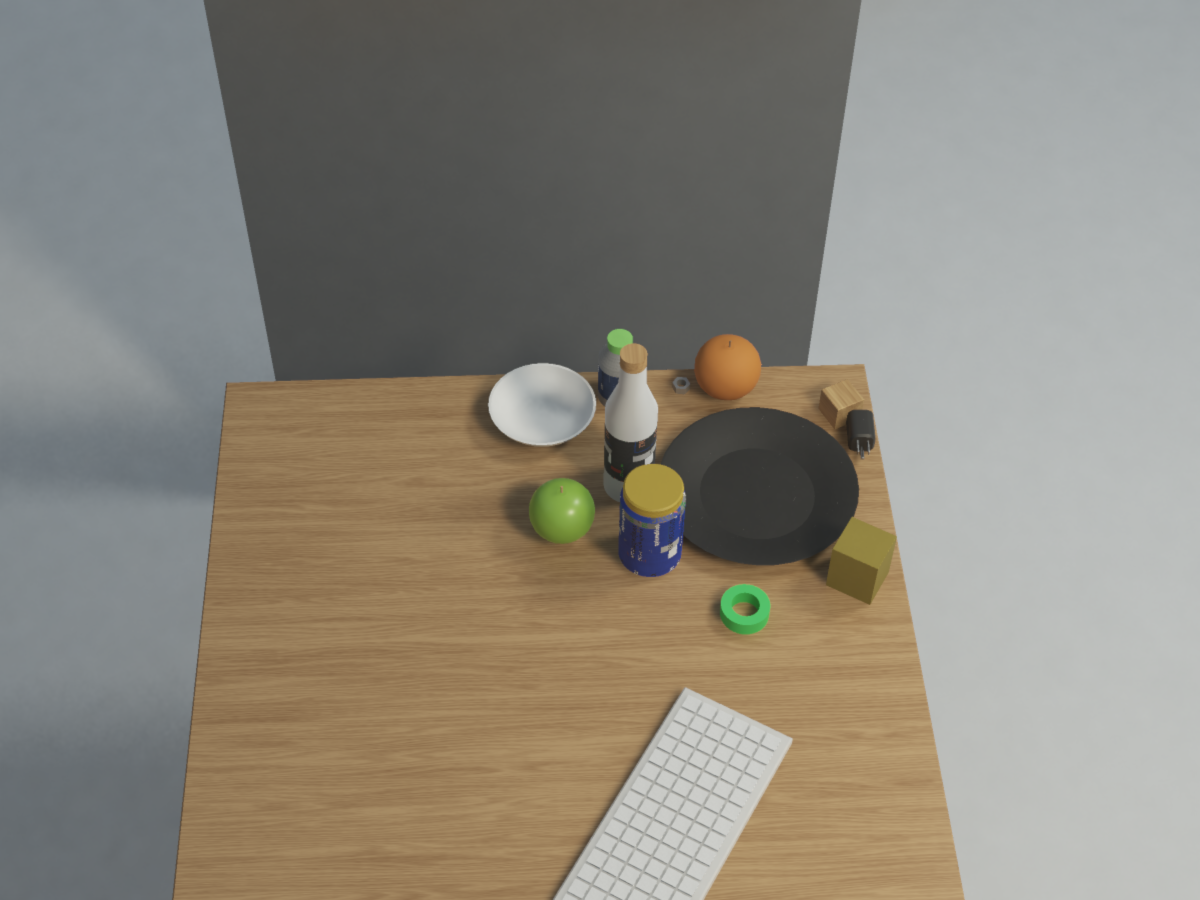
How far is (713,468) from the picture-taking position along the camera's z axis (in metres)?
2.20

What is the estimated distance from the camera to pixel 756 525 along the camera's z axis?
214.9 centimetres

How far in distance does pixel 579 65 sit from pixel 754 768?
37.82 inches

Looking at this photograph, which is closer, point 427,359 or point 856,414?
point 856,414

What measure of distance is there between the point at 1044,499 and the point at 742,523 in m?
1.11

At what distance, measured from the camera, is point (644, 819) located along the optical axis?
6.209 feet

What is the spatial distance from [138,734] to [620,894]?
1.19 m

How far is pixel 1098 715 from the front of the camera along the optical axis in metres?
2.83

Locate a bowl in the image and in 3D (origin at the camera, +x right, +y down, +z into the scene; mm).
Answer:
(542, 404), at (-71, -56, 2262)

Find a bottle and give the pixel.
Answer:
[629,421]

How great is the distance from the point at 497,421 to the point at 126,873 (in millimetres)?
954

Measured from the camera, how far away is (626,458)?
210.7cm

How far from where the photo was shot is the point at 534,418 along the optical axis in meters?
2.25

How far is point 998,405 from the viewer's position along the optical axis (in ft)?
10.59

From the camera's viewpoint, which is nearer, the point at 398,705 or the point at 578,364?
the point at 398,705

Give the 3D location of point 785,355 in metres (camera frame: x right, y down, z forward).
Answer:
(0.286, -0.146, 2.831)

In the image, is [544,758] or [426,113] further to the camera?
[426,113]

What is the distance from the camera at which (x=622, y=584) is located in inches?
82.62

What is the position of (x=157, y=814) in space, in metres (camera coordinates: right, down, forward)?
(-0.652, 0.537, 2.706)
